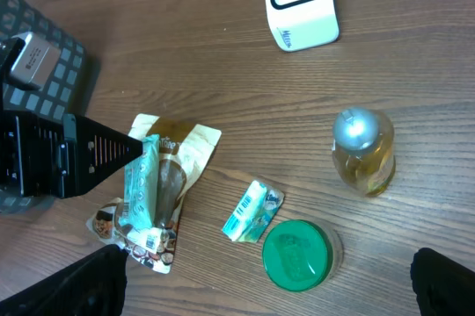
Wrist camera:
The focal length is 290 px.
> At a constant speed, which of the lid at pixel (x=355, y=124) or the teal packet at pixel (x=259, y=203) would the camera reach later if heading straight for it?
the teal packet
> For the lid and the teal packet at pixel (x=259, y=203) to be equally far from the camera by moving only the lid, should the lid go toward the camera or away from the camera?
away from the camera
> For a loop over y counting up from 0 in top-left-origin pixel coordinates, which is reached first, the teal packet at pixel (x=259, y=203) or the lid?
the lid
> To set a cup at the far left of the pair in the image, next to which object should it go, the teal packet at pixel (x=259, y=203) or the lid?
the teal packet
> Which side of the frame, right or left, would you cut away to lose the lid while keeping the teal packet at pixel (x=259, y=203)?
right
